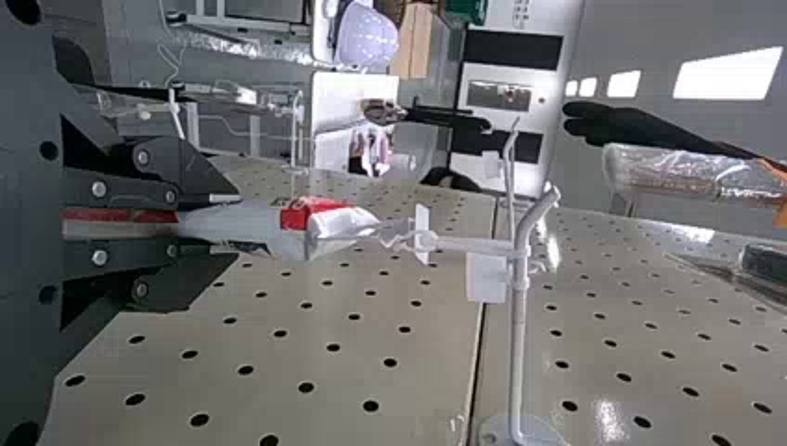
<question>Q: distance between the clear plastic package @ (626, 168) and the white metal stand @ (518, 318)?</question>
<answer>0.175 metres</answer>
